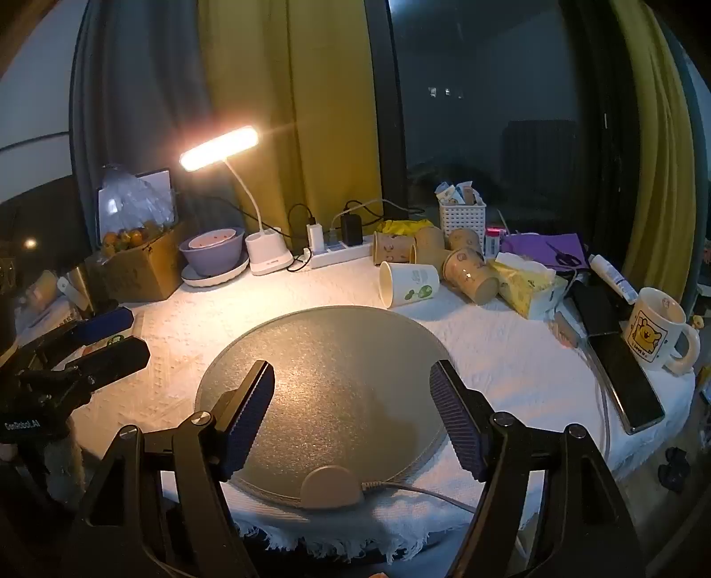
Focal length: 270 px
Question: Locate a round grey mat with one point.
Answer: (x=320, y=400)

